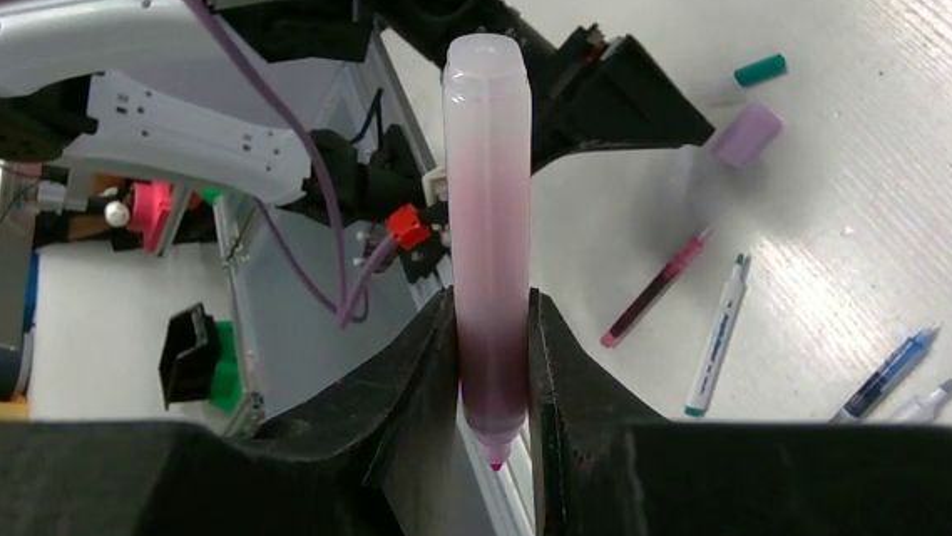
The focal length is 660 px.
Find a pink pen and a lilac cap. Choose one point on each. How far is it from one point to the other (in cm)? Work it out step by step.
Pink pen: pixel (484, 77), depth: about 10.5 cm
Lilac cap: pixel (742, 144), depth: about 42.5 cm
Offset across the image: about 15.3 cm
Depth offset = 42.5 - 10.5 = 32.0 cm
Distance = sqrt(offset across the image^2 + depth offset^2) = sqrt(15.3^2 + 32.0^2) = 35.5 cm
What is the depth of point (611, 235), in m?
0.52
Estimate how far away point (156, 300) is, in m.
2.19
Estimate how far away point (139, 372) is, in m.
2.09
